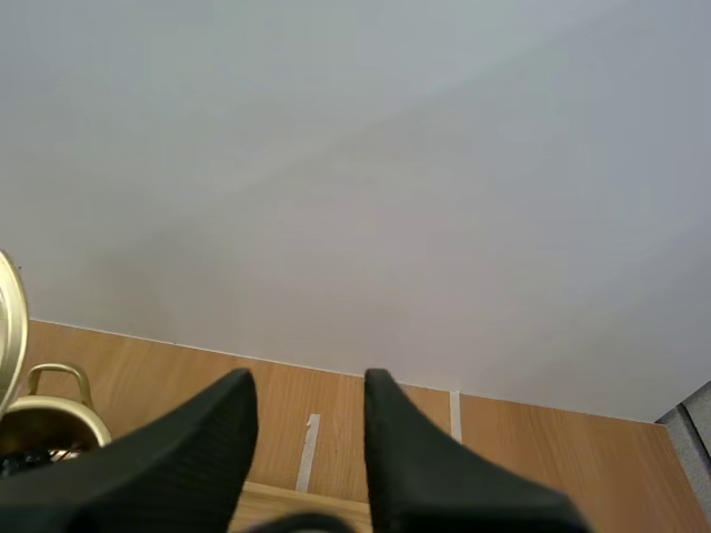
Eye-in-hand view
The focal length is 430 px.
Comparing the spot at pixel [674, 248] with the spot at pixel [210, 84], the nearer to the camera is the spot at pixel [210, 84].
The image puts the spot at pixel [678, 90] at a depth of 11 inches.
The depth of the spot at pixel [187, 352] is 21 inches.
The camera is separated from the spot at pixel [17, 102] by 13 inches.
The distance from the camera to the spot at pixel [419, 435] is 3 inches.
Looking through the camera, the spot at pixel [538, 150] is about 12 inches away.
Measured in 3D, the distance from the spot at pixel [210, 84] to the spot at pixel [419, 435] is 12 inches.
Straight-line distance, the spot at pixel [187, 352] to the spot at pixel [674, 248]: 20 inches.
